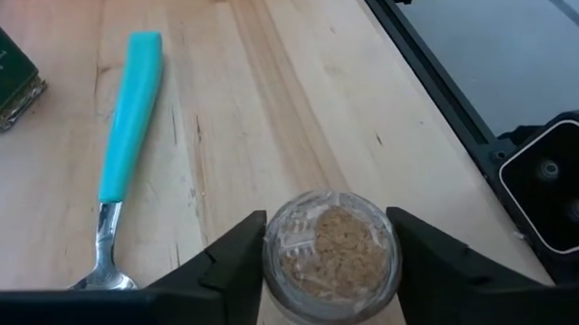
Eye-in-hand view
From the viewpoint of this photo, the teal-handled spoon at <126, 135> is 6.1 in away.
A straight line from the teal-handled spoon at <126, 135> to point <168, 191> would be 1.4 in long.
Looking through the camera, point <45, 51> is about 7.8 in away.
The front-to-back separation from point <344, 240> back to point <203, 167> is 3.1 in.
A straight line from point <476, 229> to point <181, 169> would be 5.6 in long.
